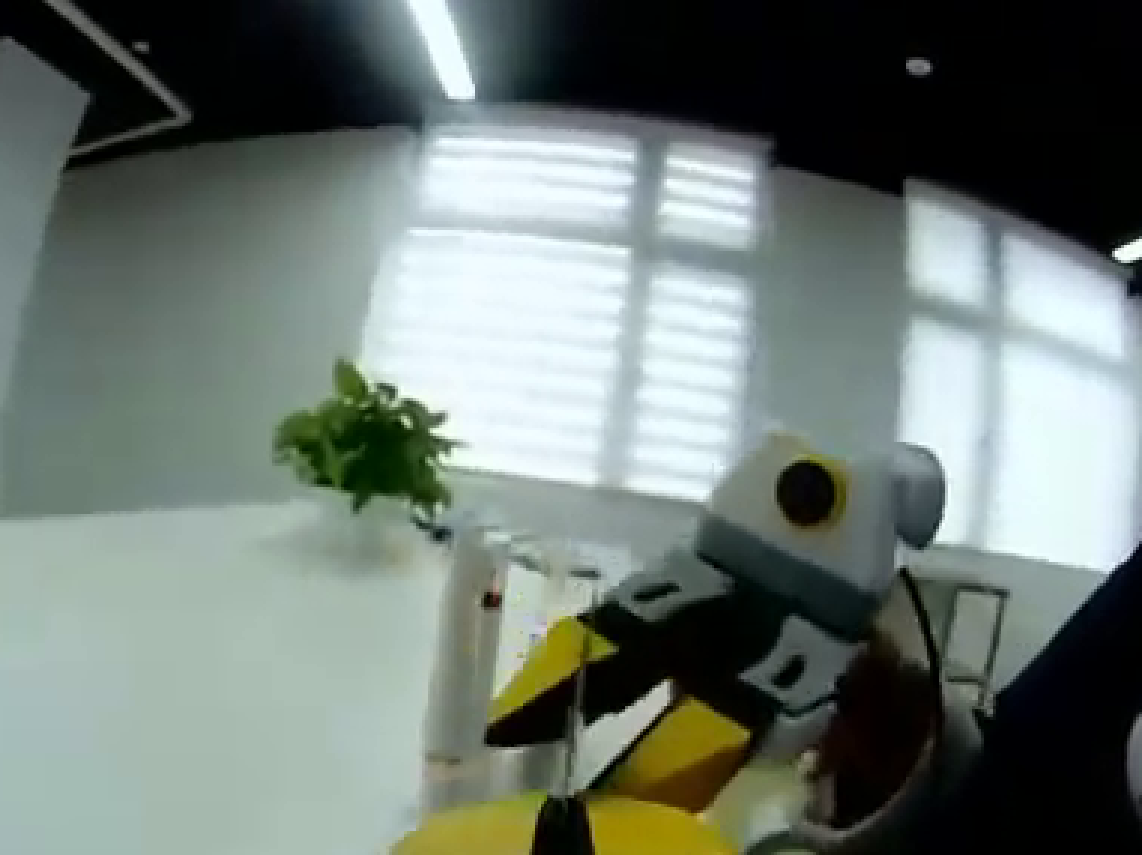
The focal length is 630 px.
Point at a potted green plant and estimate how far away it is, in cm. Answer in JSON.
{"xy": [366, 443], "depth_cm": 113.8}
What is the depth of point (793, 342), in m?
2.51
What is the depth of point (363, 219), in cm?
261.5
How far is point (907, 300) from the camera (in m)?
2.46
